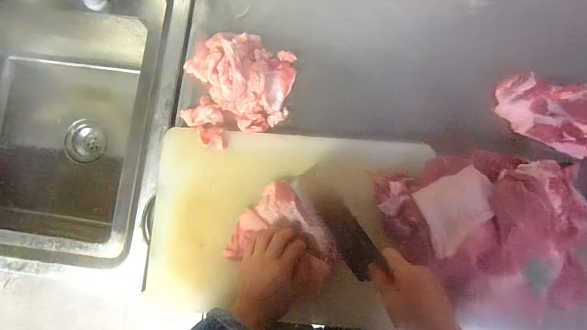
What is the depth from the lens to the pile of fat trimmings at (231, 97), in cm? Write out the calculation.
Opposite edges: (184, 71), (296, 72)
Real size parallel to the image plane ≈ 18.1 cm
Size in pixels = sqrt((296 - 184)^2 + (72 - 71)^2) = 112 px
Focal length ≈ 330 px
Depth = focal length * real size / size in pixels = 330 * 18.1 / 112 = 53.3 cm
